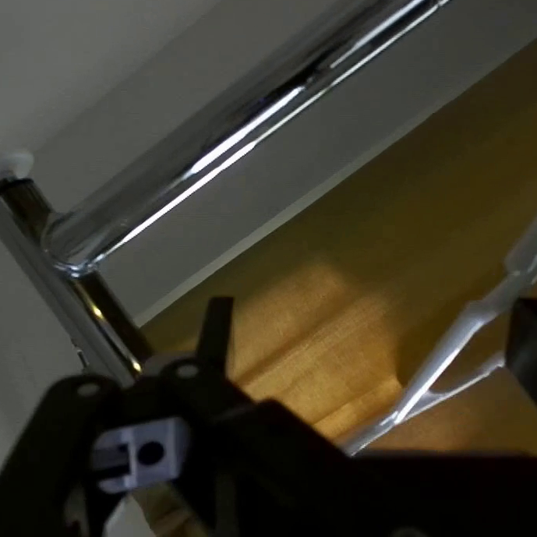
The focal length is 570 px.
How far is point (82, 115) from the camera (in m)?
1.693
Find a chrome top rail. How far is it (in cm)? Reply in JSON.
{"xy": [284, 86], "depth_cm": 19.3}
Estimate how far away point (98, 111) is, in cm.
167.1
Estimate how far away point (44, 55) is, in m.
1.478
